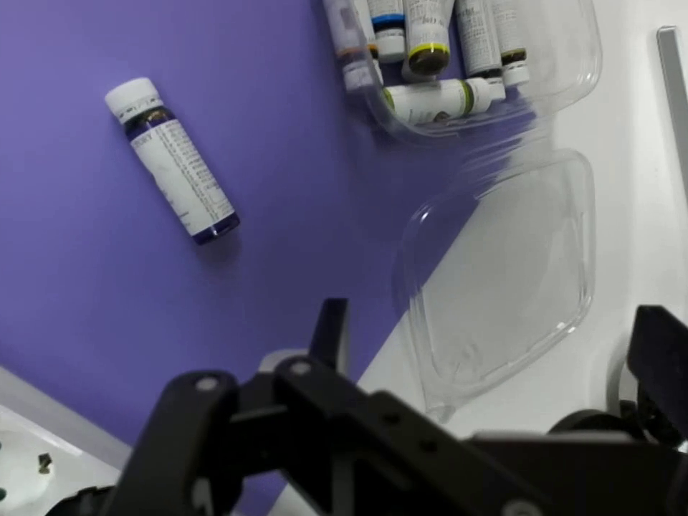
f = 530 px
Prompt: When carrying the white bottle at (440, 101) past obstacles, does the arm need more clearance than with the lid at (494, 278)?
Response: No

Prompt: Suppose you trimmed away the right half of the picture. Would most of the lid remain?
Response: No

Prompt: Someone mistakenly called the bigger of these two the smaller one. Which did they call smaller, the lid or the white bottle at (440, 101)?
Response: The lid

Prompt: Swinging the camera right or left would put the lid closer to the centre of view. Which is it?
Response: Right

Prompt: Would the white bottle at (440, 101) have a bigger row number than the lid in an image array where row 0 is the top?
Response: No

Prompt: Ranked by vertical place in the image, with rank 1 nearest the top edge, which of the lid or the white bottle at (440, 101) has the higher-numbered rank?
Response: The lid

